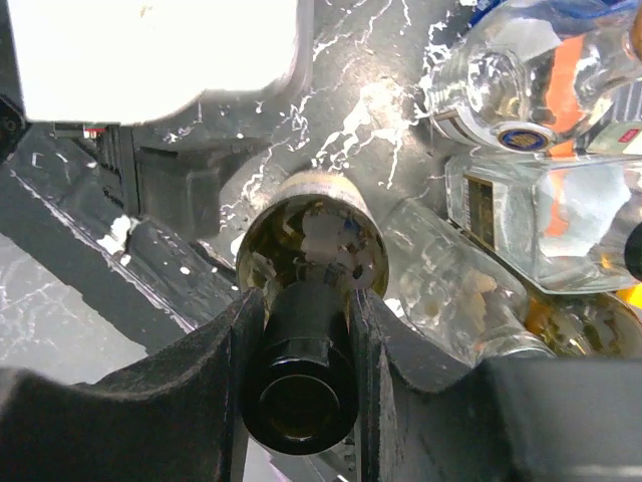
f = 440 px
From the lens, the point at [342, 24] is about 368 mm away.
Measured point to point, the point at [275, 392] and the point at [397, 180] are 312 mm apart.
Of the point at [626, 234] and the point at [275, 392], the more remote from the camera is the point at [626, 234].
